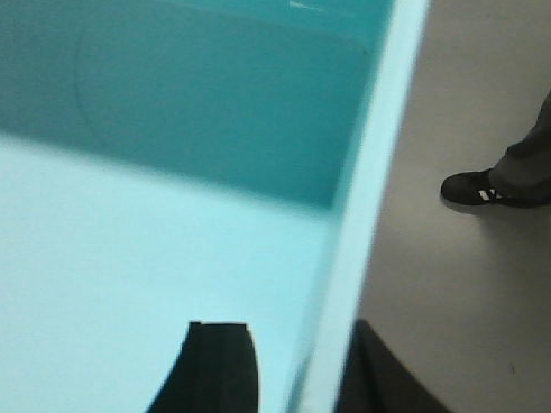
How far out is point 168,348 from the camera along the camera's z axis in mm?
230

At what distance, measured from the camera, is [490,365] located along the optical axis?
4.104ft

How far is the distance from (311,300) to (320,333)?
5.43 inches

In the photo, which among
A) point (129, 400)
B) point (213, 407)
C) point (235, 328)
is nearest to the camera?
point (213, 407)

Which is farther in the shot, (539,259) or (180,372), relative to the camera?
(539,259)

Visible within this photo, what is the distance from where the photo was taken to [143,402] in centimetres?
22.7

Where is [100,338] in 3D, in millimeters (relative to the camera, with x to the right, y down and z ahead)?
(-71, 54, 225)

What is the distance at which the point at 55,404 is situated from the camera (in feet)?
0.733

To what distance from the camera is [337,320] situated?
0.338ft

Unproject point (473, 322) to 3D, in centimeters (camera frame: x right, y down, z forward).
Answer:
(46.0, 27.1, 129.9)

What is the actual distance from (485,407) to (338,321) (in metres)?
1.256

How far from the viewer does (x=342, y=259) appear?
0.379 feet

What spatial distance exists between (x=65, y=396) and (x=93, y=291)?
45mm

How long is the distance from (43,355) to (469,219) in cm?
138.8

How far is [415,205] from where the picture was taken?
58.48 inches

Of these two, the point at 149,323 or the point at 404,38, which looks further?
the point at 149,323

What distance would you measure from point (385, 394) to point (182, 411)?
31 millimetres

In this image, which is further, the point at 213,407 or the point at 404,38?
the point at 404,38

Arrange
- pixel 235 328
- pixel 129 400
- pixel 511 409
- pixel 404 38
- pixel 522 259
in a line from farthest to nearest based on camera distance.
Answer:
pixel 522 259
pixel 511 409
pixel 129 400
pixel 404 38
pixel 235 328

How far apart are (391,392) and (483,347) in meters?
1.305

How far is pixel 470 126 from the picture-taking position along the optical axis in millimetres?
1630

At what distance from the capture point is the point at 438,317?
1.304 metres

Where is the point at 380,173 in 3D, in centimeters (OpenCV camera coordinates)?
(2.4, -0.7, 12.5)
